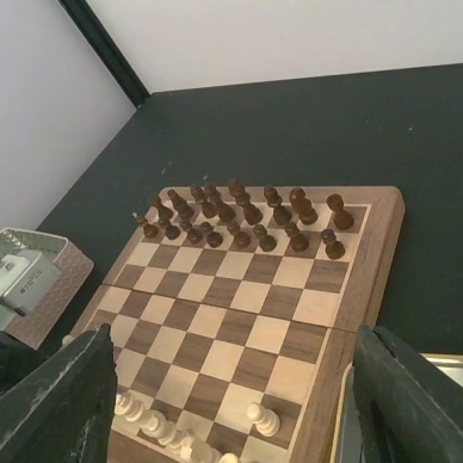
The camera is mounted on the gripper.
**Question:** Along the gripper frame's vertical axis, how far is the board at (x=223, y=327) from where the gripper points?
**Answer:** 0.200m down

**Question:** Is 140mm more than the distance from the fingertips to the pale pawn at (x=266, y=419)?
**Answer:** Nope

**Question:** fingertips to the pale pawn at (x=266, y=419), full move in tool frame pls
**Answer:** 0.025m right, then 0.196m down, then 0.137m forward

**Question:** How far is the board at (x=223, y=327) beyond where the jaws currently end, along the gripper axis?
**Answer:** 0.229m

